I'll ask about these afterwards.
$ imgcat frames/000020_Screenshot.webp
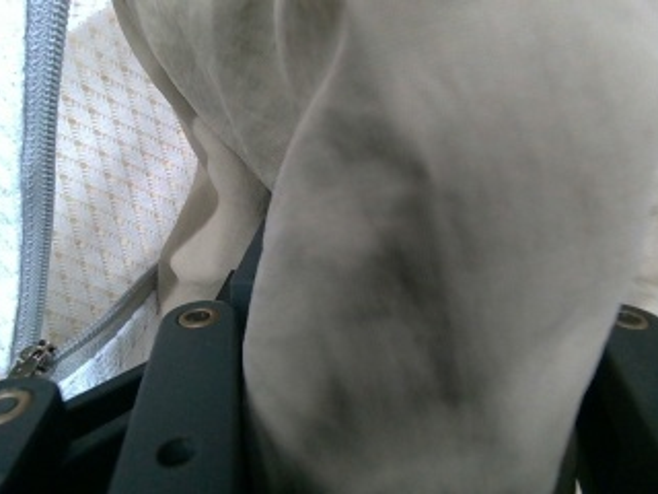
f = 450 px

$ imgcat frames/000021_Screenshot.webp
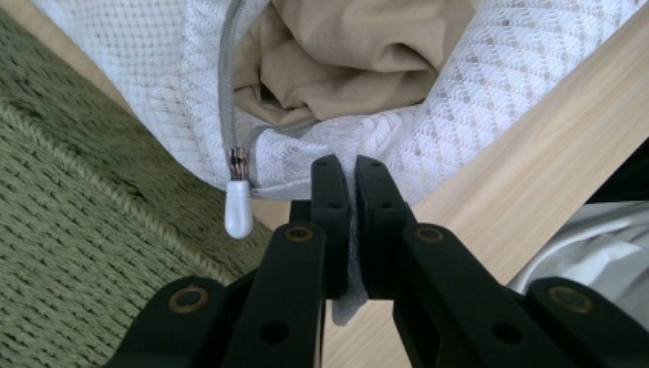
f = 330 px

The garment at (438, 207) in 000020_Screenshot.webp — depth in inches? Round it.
2 in
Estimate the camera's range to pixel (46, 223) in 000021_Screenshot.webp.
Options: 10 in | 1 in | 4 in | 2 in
10 in
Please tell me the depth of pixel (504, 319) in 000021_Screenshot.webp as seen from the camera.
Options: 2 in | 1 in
2 in
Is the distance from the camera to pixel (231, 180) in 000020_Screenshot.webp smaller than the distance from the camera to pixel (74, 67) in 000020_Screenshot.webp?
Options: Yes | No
Yes
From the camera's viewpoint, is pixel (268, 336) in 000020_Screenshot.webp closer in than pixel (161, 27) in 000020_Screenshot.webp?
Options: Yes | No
Yes
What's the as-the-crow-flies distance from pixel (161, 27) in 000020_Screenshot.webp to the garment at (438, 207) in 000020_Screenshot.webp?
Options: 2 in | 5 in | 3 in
3 in
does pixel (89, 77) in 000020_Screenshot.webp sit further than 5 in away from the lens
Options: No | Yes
Yes
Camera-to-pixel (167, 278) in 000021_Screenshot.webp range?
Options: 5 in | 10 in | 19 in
10 in
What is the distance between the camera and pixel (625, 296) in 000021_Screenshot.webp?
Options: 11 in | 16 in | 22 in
11 in
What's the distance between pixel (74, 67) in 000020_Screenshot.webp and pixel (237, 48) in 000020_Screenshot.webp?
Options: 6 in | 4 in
4 in
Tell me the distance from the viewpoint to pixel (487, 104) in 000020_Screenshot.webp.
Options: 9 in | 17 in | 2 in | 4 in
2 in
